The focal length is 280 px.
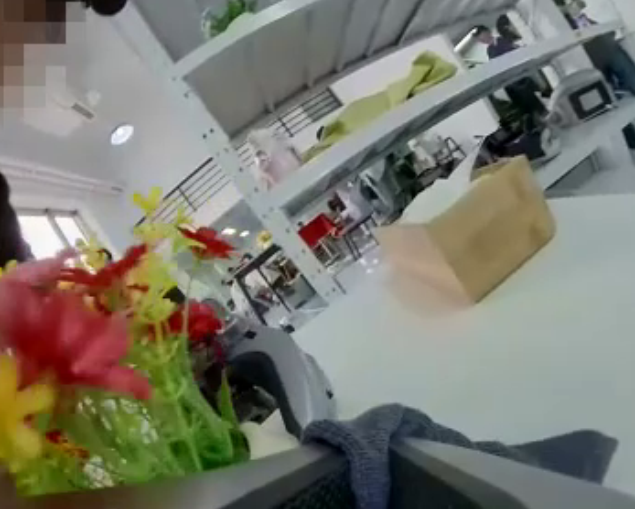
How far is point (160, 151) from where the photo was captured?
6.460m

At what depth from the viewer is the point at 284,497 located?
58 mm

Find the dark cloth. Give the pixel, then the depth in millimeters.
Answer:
[372, 473], 74 millimeters

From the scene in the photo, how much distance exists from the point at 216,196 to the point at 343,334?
7.423 metres

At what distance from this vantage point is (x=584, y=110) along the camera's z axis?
0.931 metres

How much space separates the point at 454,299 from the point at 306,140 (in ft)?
23.845

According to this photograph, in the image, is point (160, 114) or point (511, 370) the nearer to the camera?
point (511, 370)

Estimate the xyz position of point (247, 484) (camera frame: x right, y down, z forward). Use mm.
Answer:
(-23, 64, 63)

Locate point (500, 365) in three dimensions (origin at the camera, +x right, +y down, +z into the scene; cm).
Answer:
(11.2, 6.6, 13.6)

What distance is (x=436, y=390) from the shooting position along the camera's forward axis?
0.157 m

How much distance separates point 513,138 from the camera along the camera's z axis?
1003 millimetres

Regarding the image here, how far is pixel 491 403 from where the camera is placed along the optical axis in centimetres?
11.8

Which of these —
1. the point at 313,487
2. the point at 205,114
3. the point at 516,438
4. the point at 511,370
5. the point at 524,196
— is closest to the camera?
the point at 313,487

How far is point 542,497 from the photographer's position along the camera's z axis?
1.54 inches

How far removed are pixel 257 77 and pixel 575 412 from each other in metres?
1.138

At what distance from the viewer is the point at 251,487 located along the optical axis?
0.061 meters

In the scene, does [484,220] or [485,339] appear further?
[484,220]

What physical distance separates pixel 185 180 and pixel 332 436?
770.9 cm
